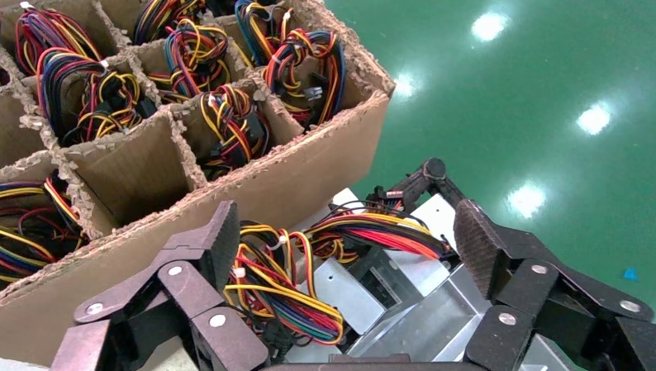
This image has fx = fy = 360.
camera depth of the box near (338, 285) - 0.321 m.
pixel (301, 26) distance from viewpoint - 0.392 m.
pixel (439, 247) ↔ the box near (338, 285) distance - 0.095 m.
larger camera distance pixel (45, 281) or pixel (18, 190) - Pixel (18, 190).
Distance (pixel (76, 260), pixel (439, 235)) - 0.288 m.
